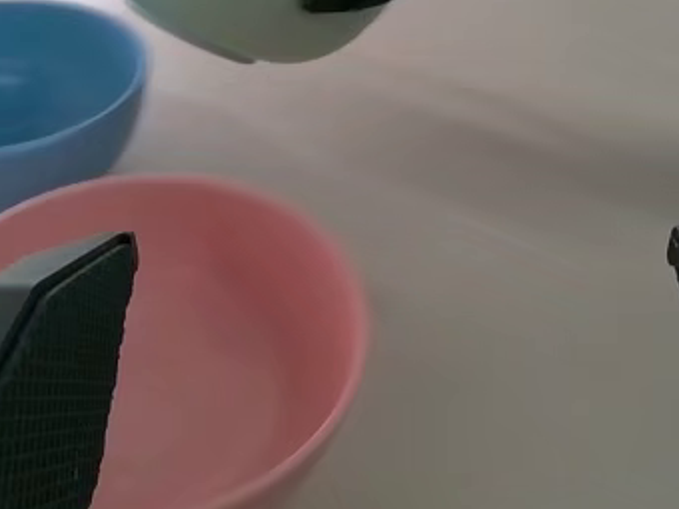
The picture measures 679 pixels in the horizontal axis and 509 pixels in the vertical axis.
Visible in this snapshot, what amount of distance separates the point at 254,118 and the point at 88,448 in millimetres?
320

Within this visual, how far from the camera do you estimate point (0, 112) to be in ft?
1.206

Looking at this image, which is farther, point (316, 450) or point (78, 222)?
point (78, 222)

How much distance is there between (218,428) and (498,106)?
0.787 ft

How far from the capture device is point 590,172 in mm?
371

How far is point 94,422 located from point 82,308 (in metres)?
0.013

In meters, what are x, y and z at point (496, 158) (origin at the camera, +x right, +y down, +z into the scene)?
(0.075, -0.046, 0.377)

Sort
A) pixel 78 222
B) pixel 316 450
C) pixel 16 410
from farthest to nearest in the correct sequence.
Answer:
pixel 78 222 → pixel 316 450 → pixel 16 410

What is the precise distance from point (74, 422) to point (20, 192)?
247mm

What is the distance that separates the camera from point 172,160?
0.364m

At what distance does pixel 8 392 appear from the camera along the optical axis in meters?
0.067

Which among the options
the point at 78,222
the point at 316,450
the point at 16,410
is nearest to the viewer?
the point at 16,410

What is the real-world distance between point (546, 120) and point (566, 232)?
92 mm

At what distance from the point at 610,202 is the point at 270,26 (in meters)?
0.173

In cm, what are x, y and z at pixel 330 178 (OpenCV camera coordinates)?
(-0.4, -3.5, 35.6)

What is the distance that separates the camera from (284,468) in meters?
0.192

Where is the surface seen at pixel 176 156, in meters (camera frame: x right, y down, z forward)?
(-0.076, -0.046, 0.367)

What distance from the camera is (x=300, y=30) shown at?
290 mm

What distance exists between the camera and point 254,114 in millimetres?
395

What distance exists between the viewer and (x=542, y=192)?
1.172 feet

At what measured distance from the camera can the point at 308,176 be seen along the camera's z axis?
35.7 cm
